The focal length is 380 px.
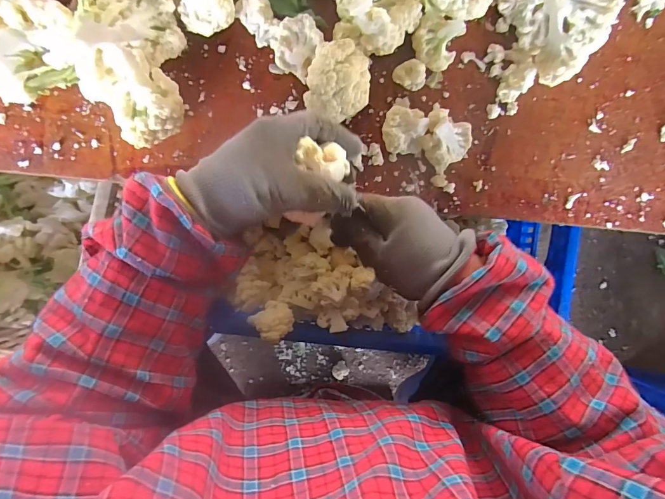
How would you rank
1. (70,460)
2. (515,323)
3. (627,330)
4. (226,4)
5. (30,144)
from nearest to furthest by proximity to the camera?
(70,460), (515,323), (226,4), (30,144), (627,330)

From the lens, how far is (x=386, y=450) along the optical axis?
0.229 metres

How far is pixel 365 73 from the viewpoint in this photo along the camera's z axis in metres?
0.365

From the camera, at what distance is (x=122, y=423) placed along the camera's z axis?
253 mm

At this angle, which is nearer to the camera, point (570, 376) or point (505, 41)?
point (570, 376)

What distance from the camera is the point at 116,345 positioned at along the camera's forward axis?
0.244 metres

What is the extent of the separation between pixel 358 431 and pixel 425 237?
14.2 cm

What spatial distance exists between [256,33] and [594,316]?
88.8 cm

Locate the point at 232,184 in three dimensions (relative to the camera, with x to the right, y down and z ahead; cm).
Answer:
(-6.5, -4.2, 24.6)

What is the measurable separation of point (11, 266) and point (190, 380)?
48.7 centimetres

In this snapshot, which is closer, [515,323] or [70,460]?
[70,460]

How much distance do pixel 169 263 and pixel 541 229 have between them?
535 millimetres

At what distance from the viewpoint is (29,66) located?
346 mm

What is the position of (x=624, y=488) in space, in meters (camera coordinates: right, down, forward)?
(0.125, 0.102, 0.160)

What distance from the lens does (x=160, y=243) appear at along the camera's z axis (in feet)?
0.796

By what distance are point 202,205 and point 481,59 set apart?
1.164 ft

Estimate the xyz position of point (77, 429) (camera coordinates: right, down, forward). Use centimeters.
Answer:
(-14.5, 10.2, 21.6)

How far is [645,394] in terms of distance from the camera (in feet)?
2.386

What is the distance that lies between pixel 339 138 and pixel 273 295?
28.9 cm

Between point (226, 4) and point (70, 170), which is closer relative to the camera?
point (226, 4)

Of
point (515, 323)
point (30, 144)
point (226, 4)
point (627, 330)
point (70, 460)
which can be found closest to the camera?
point (70, 460)

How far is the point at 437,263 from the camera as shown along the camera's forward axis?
267 millimetres

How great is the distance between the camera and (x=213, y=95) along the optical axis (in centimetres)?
40.4
